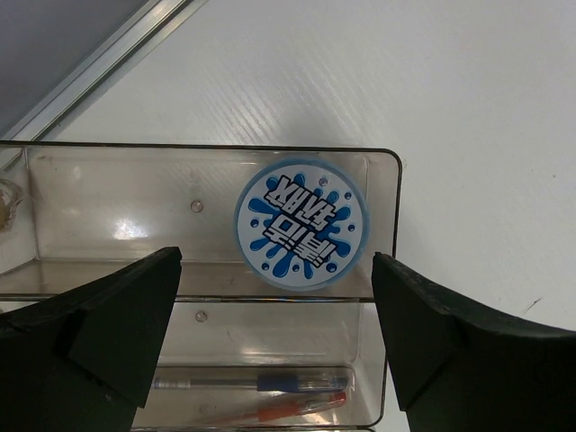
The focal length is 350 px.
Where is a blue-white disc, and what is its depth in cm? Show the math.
Location: (301, 218)
Opposite edges: (240, 248), (364, 199)
Apparent size = sqrt((364 - 240)^2 + (248 - 199)^2) = 133 px
Physical size ≈ 6.2 cm
Depth = focal length * physical size / apparent size = 350 * 6.2 / 133 = 16.3 cm
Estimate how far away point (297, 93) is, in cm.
22.3
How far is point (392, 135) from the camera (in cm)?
22.9
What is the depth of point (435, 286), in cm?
10.1
